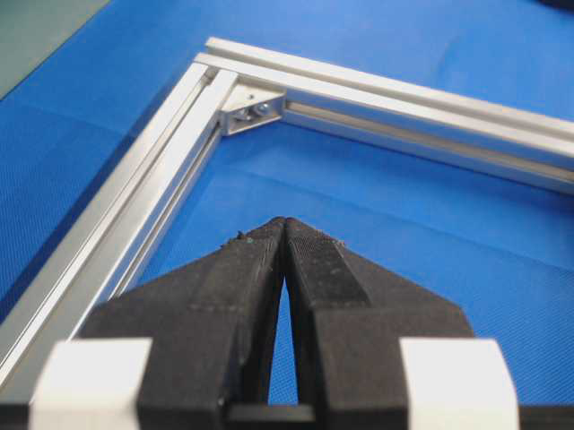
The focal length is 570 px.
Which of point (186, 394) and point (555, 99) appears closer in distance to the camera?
point (186, 394)

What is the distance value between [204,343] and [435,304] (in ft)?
0.11

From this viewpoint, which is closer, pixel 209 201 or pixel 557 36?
pixel 209 201

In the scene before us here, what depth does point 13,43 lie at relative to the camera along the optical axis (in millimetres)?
391

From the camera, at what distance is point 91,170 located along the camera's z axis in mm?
313

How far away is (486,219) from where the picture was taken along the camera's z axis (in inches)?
11.79

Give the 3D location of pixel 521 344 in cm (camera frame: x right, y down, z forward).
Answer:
(10.8, 5.9, 25.1)

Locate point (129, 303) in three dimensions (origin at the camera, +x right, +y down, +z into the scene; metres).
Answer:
(-0.021, 0.013, 0.081)

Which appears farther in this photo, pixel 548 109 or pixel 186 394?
pixel 548 109

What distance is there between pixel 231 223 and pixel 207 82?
103 millimetres

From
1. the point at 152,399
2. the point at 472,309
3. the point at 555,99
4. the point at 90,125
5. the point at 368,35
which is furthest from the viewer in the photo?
the point at 368,35

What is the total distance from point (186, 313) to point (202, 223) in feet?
0.70

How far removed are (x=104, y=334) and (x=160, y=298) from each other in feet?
0.04

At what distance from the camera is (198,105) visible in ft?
1.04

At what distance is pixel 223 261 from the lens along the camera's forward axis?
10.6 centimetres

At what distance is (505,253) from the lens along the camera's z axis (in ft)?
0.93

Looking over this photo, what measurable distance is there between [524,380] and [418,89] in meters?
0.16

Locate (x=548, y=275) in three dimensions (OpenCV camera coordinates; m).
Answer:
(0.132, 0.031, 0.276)

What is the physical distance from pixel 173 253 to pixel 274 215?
0.182 feet

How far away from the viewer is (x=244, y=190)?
306 millimetres

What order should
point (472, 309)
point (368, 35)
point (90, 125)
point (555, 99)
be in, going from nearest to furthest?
point (472, 309), point (90, 125), point (555, 99), point (368, 35)

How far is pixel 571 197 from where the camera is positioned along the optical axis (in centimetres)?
31.2

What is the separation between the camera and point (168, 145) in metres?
0.29
